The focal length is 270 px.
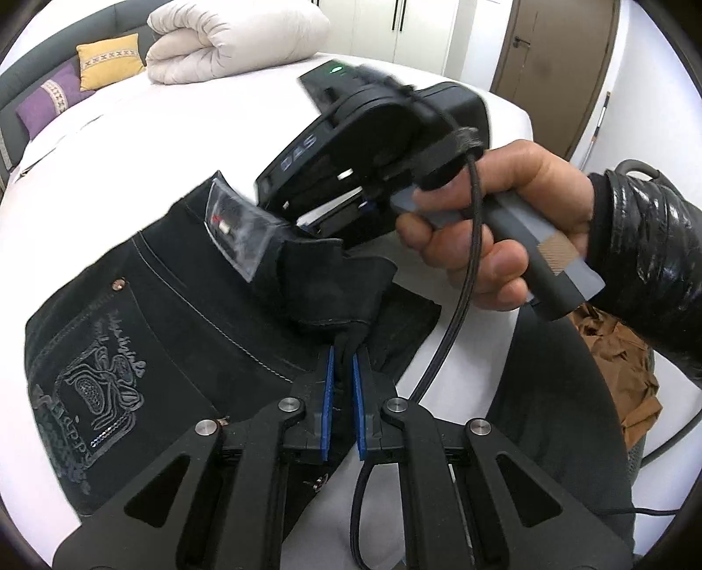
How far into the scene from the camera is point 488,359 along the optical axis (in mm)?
188

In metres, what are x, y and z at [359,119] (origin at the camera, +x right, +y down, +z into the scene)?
(0.007, -0.076, 0.107)

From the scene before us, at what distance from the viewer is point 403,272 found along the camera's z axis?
22.6cm

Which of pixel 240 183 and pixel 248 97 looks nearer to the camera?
pixel 240 183

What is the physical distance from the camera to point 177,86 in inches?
28.56

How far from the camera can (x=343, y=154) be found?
12.3cm

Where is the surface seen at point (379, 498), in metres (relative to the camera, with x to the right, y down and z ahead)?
(0.021, 0.130, 0.128)

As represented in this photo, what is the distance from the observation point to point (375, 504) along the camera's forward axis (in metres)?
0.13

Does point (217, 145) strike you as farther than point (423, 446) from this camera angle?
Yes

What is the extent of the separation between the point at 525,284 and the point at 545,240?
27mm

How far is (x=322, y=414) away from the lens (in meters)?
0.08

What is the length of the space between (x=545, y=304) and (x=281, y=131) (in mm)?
446

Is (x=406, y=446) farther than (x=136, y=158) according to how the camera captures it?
No

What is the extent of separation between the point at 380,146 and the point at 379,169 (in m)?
0.02

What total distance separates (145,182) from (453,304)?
43.8 centimetres

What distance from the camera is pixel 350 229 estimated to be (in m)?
0.20

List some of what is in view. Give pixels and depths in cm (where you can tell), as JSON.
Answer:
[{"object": "white bed", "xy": [153, 145], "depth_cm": 38.6}, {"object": "cable", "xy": [455, 330]}, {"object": "rolled cream duvet", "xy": [232, 39]}, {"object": "clear tag", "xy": [239, 228]}]

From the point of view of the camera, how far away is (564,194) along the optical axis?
0.342ft
